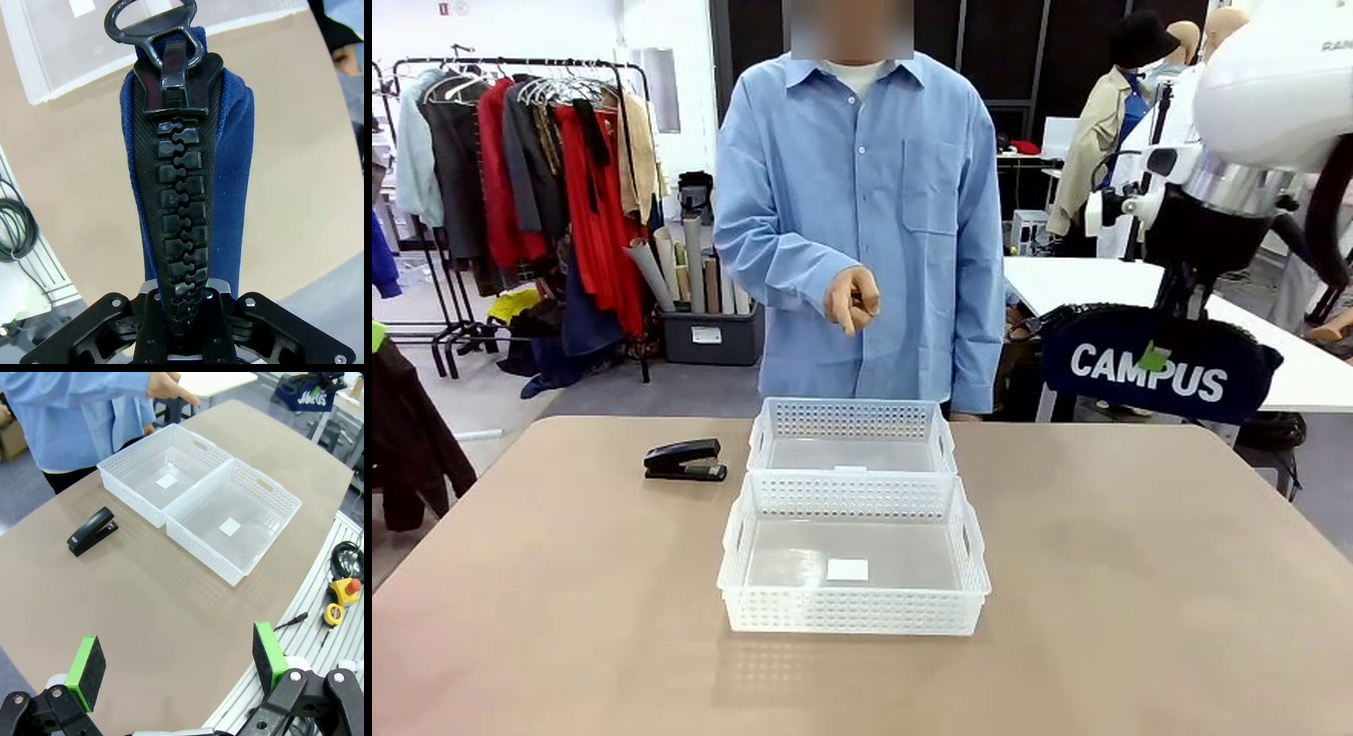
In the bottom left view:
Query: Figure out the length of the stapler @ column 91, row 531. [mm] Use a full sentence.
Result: The real-world length of the stapler @ column 91, row 531 comes to approximately 117 millimeters.
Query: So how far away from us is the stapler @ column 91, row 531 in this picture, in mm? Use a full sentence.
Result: The distance between the lens and the stapler @ column 91, row 531 is 562 millimeters.
